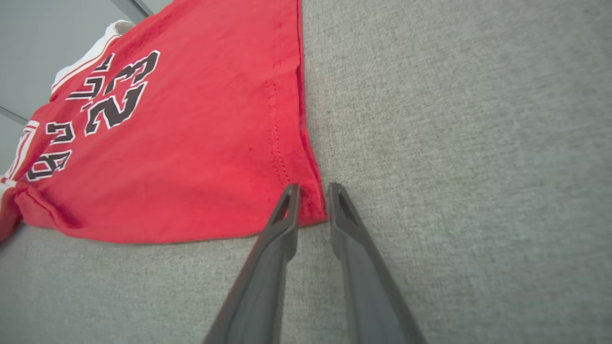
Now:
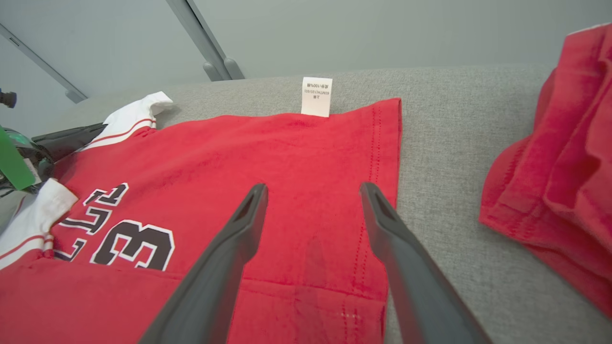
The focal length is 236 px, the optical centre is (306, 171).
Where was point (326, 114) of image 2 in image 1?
out of view
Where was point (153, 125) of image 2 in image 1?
[121, 39]
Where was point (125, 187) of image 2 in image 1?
[112, 57]
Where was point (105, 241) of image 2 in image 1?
[107, 90]
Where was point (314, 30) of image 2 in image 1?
out of view
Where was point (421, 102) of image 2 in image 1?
out of view
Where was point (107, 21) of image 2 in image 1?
[53, 35]
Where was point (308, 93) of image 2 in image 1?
out of view
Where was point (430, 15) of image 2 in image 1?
out of view
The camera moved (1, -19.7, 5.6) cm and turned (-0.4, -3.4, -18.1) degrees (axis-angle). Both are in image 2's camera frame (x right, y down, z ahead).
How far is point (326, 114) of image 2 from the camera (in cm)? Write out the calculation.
In image 1: out of view, so can't triangulate
Estimated depth: about 19.6 cm
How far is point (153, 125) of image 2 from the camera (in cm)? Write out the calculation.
In image 1: (121, 39)
Lens distortion: too large to triangulate
Estimated depth: about 26.4 cm
